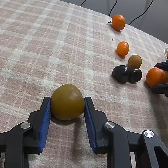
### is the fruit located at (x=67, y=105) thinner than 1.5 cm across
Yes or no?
no

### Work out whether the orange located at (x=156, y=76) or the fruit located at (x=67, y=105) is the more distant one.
the orange

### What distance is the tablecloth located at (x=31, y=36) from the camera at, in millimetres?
~191 mm

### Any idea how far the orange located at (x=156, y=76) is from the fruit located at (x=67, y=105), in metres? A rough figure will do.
~0.15 m

